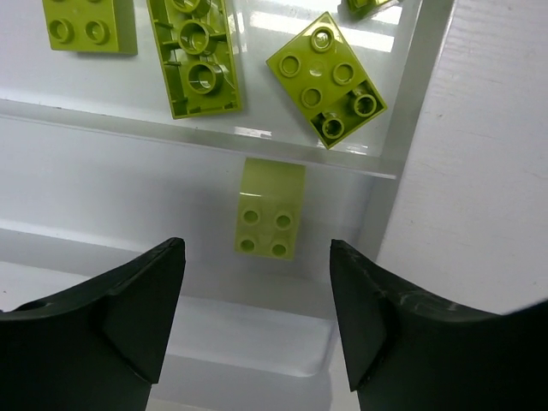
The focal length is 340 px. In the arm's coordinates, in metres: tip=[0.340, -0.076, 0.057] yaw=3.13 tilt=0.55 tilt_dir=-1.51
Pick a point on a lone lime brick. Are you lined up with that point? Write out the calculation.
Lone lime brick: pixel (272, 210)
Where the gripper would land: (258, 228)
Gap right in the image ≈ 0.007 m
Gap up in the image ≈ 0.009 m
Image right, in the arm's axes = (cos(yaw), sin(yaw)) = (cos(3.13), sin(3.13)) = (-1.000, 0.012)
Image up, in the arm's axes = (-sin(yaw), cos(yaw)) = (-0.012, -1.000)
Move = gap right × image right + gap up × image up = 0.007 × (-1.000, 0.012) + 0.009 × (-0.012, -1.000) = (-0.007, -0.009) m
Target = tip + move = (0.340, -0.076) + (-0.007, -0.009) = (0.333, -0.085) m
Distance to move = √((-0.007)² + (-0.009)²) = 0.011 m
Lined up (within 0.02 m)? 0.011 < 0.02, so yes
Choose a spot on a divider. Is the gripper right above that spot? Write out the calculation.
Divider: pixel (128, 123)
Where the gripper would land: (258, 228)
Gap right in the image ≈ -0.068 m
Gap up in the image ≈ 0.050 m
Image right, in the arm's axes = (cos(yaw), sin(yaw)) = (cos(3.13), sin(3.13)) = (-1.000, 0.012)
Image up, in the arm's axes = (-sin(yaw), cos(yaw)) = (-0.012, -1.000)
Move = gap right × image right + gap up × image up = -0.068 × (-1.000, 0.012) + 0.050 × (-0.012, -1.000) = (0.067, -0.051) m
Target = tip + move = (0.340, -0.076) + (0.067, -0.051) = (0.407, -0.127) m
Distance to move = √(0.067² + (-0.051)²) = 0.084 m
Lined up (within 0.02 m)? 0.084 ≥ 0.02, so no
